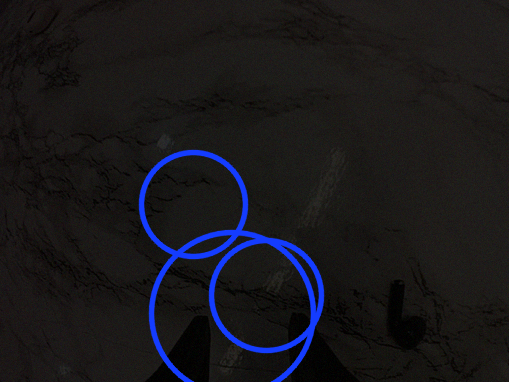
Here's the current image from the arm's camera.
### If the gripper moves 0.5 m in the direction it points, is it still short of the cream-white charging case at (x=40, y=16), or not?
no

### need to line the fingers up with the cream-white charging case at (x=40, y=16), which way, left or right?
left

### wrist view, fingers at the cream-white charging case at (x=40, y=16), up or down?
up

